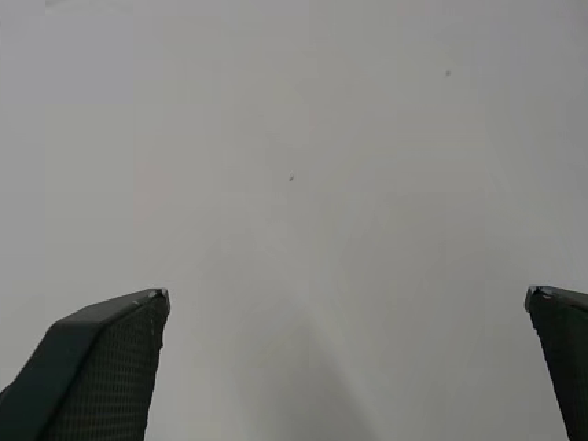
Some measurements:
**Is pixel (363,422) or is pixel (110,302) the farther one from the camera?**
pixel (363,422)

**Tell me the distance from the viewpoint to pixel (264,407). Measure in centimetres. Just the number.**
15.6

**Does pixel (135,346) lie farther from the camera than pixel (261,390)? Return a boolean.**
false

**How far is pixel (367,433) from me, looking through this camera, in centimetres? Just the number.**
14.9

